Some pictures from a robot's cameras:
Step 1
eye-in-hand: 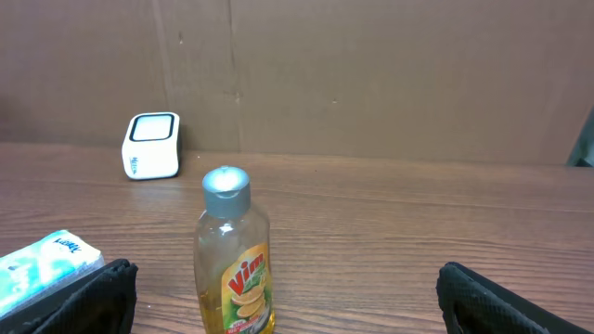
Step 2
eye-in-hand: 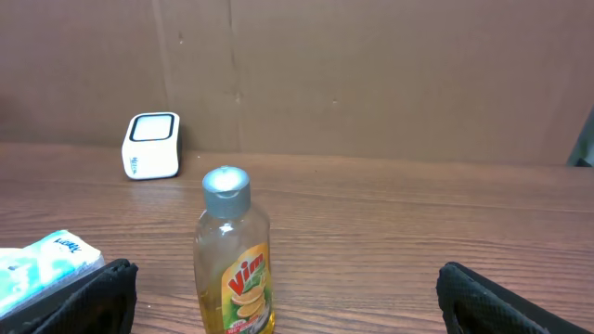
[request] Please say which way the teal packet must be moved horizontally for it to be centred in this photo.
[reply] right
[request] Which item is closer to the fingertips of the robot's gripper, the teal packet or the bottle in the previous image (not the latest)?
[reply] bottle
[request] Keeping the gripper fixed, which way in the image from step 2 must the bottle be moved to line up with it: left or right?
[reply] right
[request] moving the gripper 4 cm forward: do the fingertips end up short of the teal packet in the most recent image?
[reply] yes
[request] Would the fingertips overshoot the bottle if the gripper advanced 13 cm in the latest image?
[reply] yes
